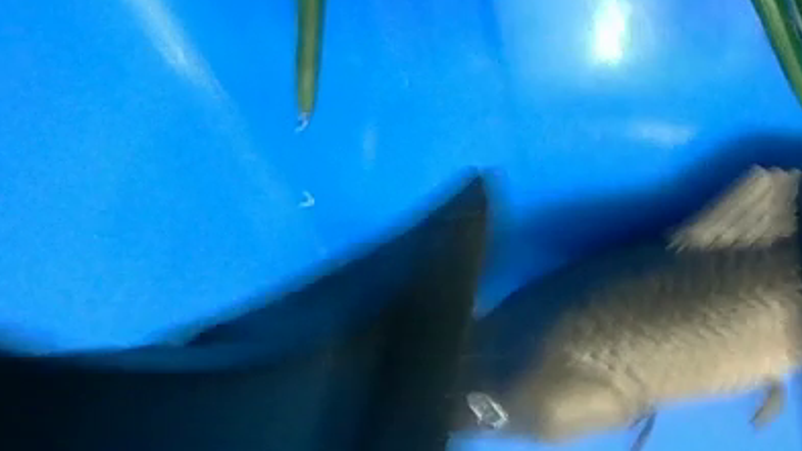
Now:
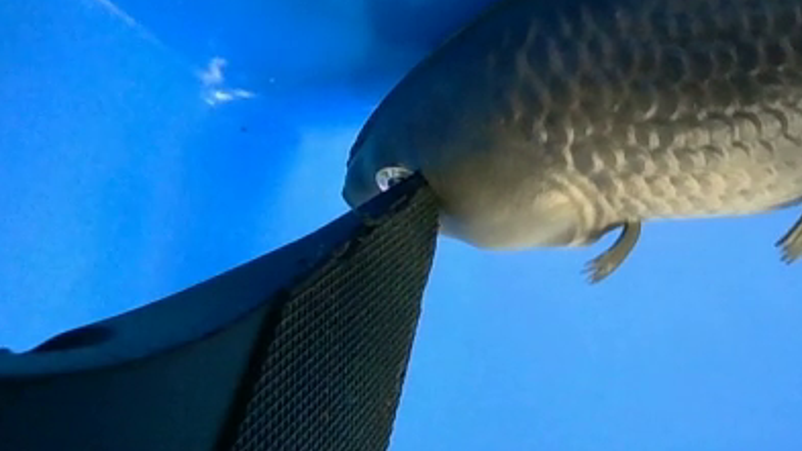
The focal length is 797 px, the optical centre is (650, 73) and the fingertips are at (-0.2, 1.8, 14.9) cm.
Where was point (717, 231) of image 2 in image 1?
[711, 413]
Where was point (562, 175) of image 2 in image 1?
[613, 386]
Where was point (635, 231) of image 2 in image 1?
[654, 419]
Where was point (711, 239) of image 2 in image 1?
[708, 420]
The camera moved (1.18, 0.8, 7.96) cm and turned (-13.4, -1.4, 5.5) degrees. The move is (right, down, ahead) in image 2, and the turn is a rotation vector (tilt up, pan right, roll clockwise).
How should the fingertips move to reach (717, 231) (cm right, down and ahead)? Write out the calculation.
In image 1: (711, 413)
Lens distortion: too large to triangulate
Depth ≈ 15.1 cm
Right of the camera = (x − centre x) × depth / focal length = (717 − 650) × 15.1 / 797 = 1.3 cm
Down from the camera = (y − centre y) × depth / focal length = (231 − 73) × 15.1 / 797 = 3.0 cm
Offset = (right, down, depth) − fingertips = (1.3, 3.0, 15.1) − (-0.2, 1.8, 14.9) = (1.5, 1.2, 0.2) cm
If I closed now, would that point be between the fingertips? yes
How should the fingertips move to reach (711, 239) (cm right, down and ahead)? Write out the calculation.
In image 1: (708, 420)
Lens distortion: too large to triangulate
Depth ≈ 15.0 cm
Right of the camera = (x − centre x) × depth / focal length = (711 − 650) × 15.0 / 797 = 1.1 cm
Down from the camera = (y − centre y) × depth / focal length = (239 − 73) × 15.0 / 797 = 3.1 cm
Offset = (right, down, depth) − fingertips = (1.1, 3.1, 15.0) − (-0.2, 1.8, 14.9) = (1.3, 1.3, 0.1) cm
If I closed now, would that point be between the fingertips? yes
